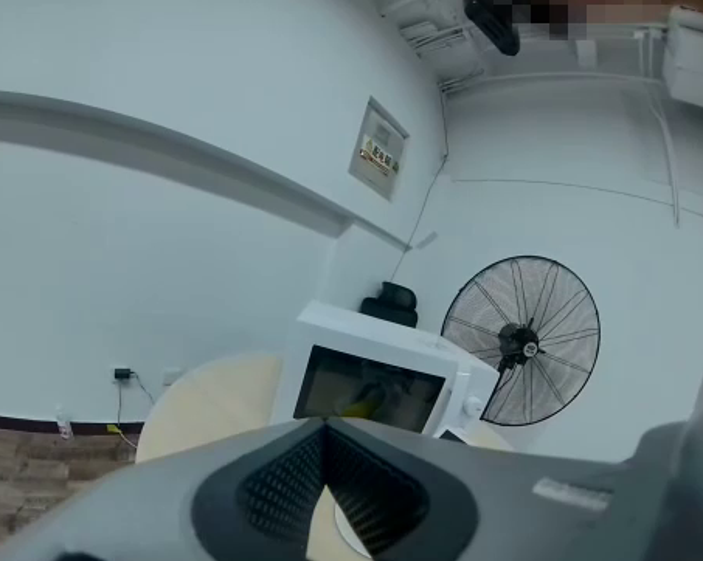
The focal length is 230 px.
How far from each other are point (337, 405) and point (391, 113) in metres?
1.740

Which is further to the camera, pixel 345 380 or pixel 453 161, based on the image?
pixel 453 161

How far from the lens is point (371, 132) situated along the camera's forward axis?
4.595 ft

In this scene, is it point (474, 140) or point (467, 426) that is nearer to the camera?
point (467, 426)

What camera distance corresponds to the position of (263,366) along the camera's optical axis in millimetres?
682

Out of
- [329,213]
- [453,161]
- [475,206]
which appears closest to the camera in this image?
[329,213]

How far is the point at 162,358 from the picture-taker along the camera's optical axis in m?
0.881

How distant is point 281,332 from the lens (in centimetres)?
135.2

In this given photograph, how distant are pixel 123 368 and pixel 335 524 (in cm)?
116.8

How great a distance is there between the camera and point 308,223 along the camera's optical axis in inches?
53.04

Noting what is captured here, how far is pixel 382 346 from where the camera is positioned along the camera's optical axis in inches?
16.12

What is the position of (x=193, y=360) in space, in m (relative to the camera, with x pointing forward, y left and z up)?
(0.996, 0.813, -0.405)

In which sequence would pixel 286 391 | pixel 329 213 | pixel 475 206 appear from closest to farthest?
pixel 286 391, pixel 329 213, pixel 475 206

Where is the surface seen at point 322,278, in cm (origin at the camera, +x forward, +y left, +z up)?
(148.5, 18.6, 1.7)

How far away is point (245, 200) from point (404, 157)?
45.47 inches

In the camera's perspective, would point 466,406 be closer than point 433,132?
Yes

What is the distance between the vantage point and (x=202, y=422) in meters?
0.353

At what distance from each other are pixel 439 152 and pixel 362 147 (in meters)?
0.949

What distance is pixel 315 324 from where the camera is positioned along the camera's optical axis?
0.401 meters

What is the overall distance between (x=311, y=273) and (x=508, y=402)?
1275 millimetres

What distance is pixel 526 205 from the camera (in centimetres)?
146.3

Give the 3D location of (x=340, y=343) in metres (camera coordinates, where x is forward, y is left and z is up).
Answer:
(0.405, 0.018, -0.111)

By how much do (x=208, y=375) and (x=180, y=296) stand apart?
1.988 feet
